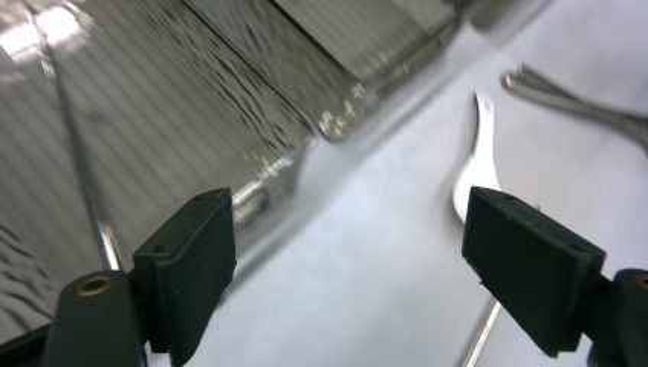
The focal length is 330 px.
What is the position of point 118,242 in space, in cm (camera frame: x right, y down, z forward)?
(-12.6, 3.6, 20.2)

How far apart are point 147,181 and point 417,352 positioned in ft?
0.680

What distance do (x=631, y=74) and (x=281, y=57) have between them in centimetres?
35.2

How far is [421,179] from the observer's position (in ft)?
0.827

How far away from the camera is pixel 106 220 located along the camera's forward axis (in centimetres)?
20.5

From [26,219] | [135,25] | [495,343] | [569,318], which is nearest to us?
[569,318]

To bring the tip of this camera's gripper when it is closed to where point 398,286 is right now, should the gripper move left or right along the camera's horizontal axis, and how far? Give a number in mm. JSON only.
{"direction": "right", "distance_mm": 40}

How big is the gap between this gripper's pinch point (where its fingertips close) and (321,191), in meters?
0.124

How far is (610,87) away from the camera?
12.50 inches

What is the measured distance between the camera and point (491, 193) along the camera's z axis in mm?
90

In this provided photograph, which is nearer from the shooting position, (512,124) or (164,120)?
(164,120)

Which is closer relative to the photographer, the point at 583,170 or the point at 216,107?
the point at 216,107

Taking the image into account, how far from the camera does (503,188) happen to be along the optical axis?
0.261 metres

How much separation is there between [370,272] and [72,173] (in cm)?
20.4

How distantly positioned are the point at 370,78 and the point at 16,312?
0.231 m

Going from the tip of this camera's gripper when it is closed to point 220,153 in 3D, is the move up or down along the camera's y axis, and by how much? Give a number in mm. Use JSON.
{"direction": "up", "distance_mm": 28}

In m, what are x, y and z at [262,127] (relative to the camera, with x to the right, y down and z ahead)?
(-0.041, -0.037, 0.219)

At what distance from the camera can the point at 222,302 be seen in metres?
0.201

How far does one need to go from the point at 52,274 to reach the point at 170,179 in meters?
0.083

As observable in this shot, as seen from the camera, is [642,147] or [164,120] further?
[642,147]

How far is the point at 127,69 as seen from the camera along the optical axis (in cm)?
24.3

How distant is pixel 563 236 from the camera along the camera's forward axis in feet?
0.231

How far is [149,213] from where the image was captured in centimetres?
21.1

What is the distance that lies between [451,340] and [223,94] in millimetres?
226

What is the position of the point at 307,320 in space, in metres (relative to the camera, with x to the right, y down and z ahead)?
(-0.010, 0.085, 0.206)

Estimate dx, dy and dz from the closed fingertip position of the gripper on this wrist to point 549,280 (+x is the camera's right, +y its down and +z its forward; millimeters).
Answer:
(39, 13, -43)

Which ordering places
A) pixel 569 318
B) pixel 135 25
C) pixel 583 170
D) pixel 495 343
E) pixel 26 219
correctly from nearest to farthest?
pixel 569 318 < pixel 26 219 < pixel 495 343 < pixel 135 25 < pixel 583 170
